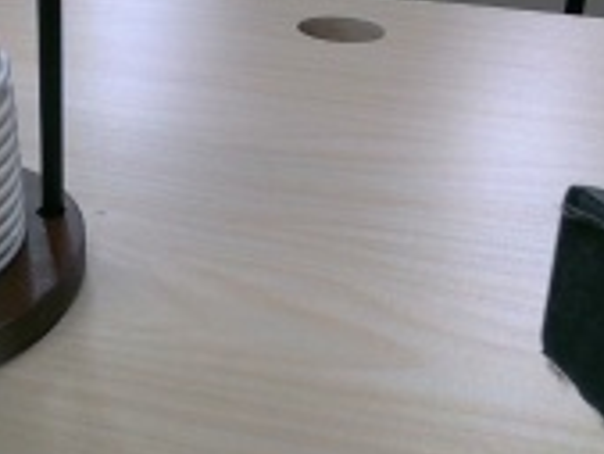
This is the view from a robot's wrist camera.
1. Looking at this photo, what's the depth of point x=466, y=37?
44.9 cm.
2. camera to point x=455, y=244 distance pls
25.9 cm.
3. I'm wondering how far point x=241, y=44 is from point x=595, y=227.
33.7 cm.
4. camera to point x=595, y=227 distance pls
9.5 cm.
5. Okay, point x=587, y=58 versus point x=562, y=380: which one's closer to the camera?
Point x=562, y=380.
